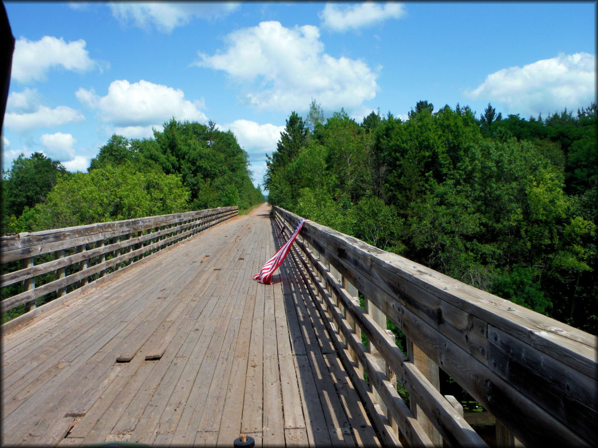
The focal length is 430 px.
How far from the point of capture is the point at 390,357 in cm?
246

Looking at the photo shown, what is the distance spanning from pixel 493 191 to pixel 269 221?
70.8 ft

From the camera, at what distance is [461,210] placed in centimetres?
3688

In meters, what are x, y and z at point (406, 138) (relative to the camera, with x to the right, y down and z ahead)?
(11.91, -9.51, 47.75)

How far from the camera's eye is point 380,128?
5378cm

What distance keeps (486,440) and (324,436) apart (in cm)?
1881

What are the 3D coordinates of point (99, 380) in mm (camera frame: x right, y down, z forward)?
(-1626, 1279, 3502)

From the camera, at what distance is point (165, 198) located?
1944cm

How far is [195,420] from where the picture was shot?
9.34 ft

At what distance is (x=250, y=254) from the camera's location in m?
11.3

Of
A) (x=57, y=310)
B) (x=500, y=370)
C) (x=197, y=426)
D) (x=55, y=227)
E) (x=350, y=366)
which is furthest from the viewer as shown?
(x=55, y=227)

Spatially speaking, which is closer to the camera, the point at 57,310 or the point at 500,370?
the point at 500,370

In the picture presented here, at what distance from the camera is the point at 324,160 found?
47.2 metres

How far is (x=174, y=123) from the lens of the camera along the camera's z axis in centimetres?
4238

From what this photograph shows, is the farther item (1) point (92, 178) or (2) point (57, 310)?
(1) point (92, 178)

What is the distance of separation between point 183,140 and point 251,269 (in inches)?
1273

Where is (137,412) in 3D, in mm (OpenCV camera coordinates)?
(-1110, 1299, 2953)

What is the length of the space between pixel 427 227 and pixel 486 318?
37.2 metres

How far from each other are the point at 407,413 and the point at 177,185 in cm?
2213

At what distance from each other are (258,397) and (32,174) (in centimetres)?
5394

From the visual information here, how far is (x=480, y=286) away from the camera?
29.3 m

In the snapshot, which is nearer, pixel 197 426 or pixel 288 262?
pixel 197 426

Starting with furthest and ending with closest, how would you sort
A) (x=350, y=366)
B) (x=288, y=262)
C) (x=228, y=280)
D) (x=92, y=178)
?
(x=92, y=178) > (x=288, y=262) > (x=228, y=280) > (x=350, y=366)
